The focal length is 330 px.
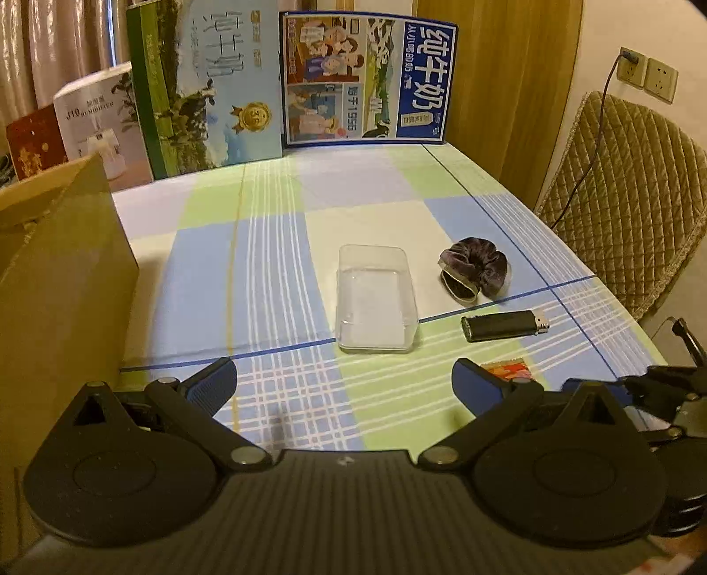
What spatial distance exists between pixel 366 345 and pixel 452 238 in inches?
6.66

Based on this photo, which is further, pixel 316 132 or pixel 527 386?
pixel 316 132

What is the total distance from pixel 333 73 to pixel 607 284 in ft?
2.42

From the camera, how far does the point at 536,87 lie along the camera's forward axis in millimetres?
612

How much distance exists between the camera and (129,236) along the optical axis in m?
0.33

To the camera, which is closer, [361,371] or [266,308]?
[361,371]

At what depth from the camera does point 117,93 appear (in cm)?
31.0

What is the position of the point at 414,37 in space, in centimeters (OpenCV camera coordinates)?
(10.7, -37.8, 40.2)

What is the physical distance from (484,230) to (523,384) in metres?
0.30

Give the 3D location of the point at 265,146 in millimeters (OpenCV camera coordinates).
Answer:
(-118, -199, 451)

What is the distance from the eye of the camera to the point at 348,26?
1.245 ft

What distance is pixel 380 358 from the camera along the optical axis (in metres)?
0.23

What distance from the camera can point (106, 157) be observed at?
0.36 metres

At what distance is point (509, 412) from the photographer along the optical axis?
0.244 ft

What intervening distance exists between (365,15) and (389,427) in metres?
0.52

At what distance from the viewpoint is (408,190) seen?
408 mm

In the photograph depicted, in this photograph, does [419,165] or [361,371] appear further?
[419,165]

